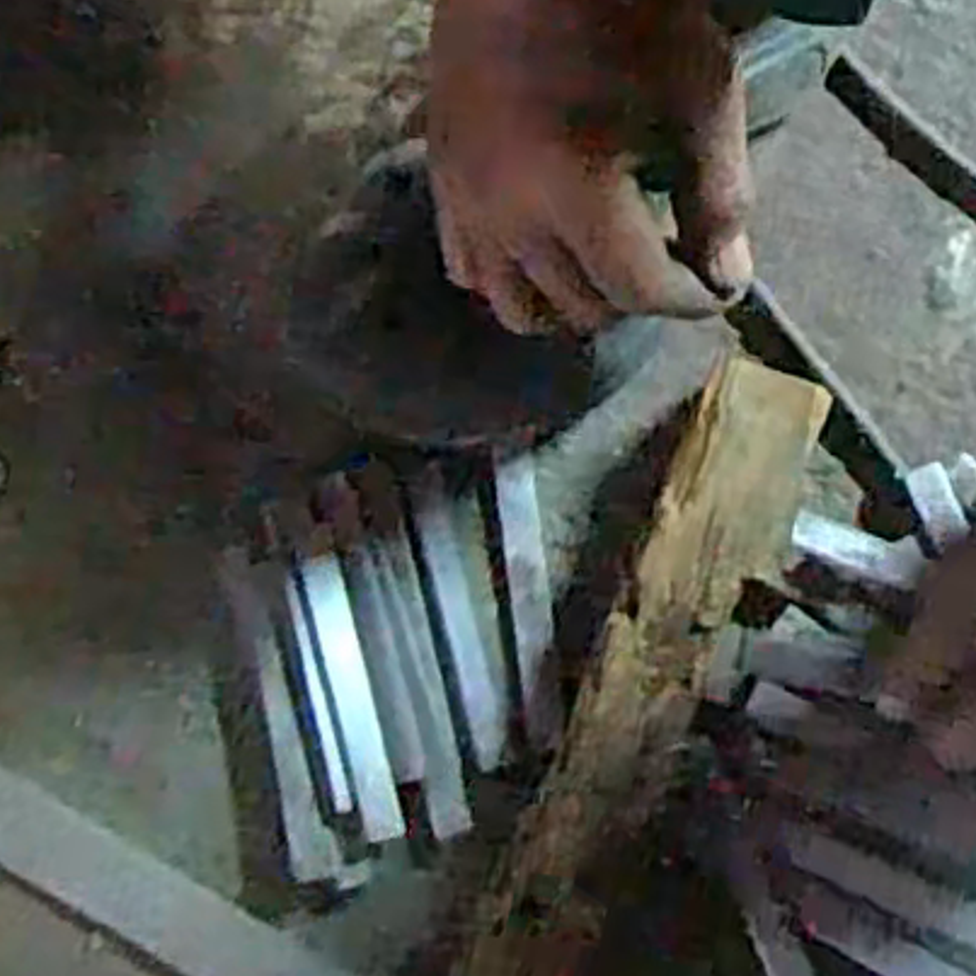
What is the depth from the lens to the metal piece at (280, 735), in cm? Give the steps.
Edge pixels: (224, 551), (323, 884)
Real size across the line of sight ≈ 11.2 cm
Size in pixels = √((323 - 224)² + (884 - 551)²) = 347 px
Focal length ≈ 1460 px
Distance from the camera = focal length · real size / size in pixels = 1460 · 11.2 / 347 = 47.1 cm
